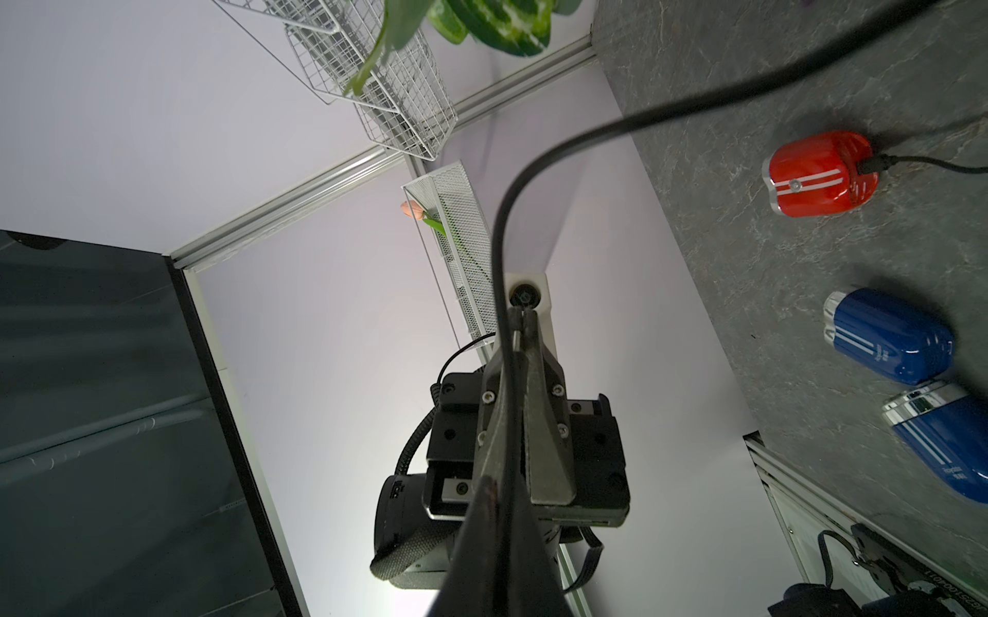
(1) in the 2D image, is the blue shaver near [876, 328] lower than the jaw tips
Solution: No.
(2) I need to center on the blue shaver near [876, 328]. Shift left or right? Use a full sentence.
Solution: The lateral correction needed for the blue shaver near [876, 328] is to the right.
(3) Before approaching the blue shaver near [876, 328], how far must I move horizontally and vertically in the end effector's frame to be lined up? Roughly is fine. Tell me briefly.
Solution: Shift 27 cm to the right and 4 cm down.
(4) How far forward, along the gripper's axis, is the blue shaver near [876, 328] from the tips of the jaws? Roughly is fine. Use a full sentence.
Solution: The gripper's remaining advance to be level with the blue shaver near [876, 328] is 15 cm.
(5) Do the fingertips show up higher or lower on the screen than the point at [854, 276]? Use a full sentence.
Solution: In the 2D image, the fingertips appear lower than the point at [854, 276].
